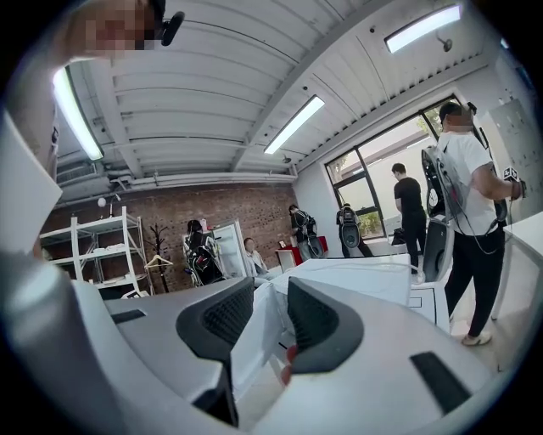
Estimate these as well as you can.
- estimated depth of the surface at column 335, row 228: 3.1 m
- farthest of the surface at column 308, row 234 and the surface at column 203, row 127: the surface at column 308, row 234
- the surface at column 206, row 201 camera distance: 2.6 m
- the surface at column 293, row 218 z-depth: 2.7 m
